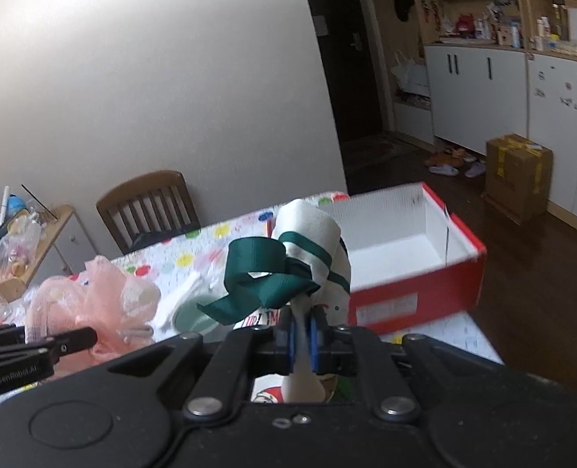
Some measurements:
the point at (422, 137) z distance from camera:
105.8 inches
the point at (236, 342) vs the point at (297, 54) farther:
The point at (297, 54)
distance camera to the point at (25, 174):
43.9 inches
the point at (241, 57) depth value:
47.2 inches
